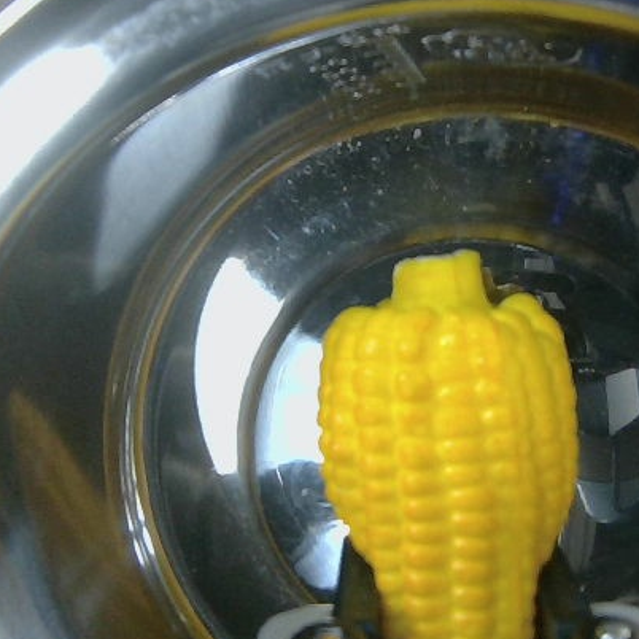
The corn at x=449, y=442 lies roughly 4.7 centimetres from the fingertips.
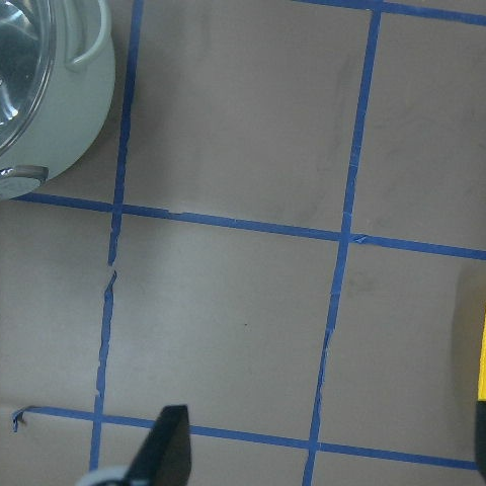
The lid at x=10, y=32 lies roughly 43.1 centimetres from the fingertips.
